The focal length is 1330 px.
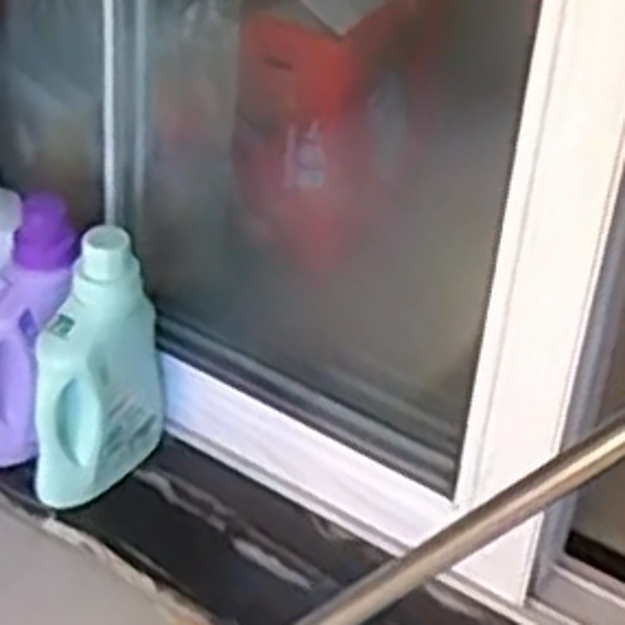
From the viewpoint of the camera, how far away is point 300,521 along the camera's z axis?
45.13 inches

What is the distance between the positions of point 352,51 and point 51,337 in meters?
0.461

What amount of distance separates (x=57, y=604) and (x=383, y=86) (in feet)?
2.250

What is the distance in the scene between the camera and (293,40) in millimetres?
1320

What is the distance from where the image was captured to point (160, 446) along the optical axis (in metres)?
1.192

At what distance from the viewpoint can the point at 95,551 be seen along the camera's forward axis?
3.730 ft

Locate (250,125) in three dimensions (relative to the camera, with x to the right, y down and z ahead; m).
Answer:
(-0.064, -0.193, 1.358)

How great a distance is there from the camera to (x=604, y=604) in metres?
1.085

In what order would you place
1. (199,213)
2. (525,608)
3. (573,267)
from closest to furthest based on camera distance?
(573,267) < (525,608) < (199,213)

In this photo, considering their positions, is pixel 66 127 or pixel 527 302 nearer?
pixel 527 302

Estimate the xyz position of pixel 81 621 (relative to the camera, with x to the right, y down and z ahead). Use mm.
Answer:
(-186, 249, 1088)

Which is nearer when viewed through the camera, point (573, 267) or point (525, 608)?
point (573, 267)

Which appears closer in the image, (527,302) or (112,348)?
(527,302)

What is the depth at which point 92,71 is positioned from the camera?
4.082 feet

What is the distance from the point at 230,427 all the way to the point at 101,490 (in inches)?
4.88

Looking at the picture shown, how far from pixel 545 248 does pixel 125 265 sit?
35.4cm

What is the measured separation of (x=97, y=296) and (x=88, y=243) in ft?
0.141

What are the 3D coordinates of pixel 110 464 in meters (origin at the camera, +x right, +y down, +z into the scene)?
(-0.174, 0.130, 1.153)

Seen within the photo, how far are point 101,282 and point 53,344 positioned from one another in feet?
0.209

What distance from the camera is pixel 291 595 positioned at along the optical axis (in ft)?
3.610

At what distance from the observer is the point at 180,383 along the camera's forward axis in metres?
1.182

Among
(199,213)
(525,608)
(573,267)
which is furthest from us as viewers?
(199,213)

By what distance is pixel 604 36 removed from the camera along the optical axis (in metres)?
0.814
